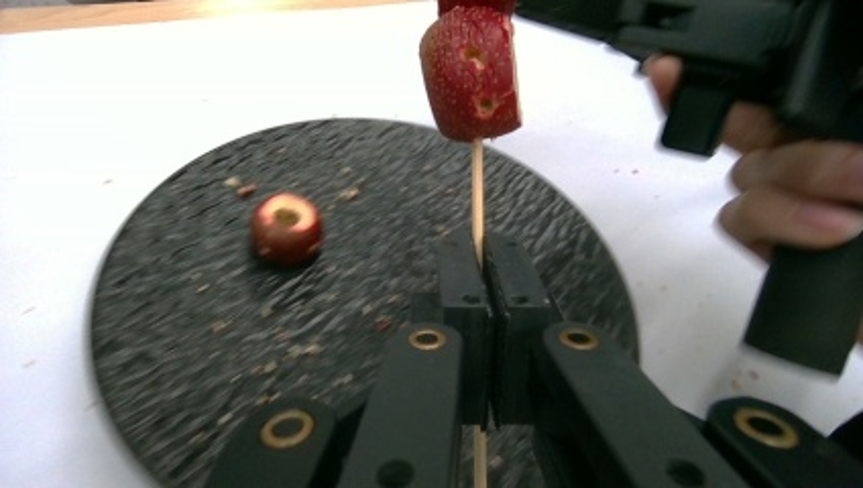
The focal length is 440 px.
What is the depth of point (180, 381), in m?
0.14
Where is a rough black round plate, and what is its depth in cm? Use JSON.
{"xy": [226, 330], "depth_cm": 15.8}
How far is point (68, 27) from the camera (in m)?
0.31
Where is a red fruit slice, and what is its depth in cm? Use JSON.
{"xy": [465, 45], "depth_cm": 8.0}
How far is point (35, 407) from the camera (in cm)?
14.1
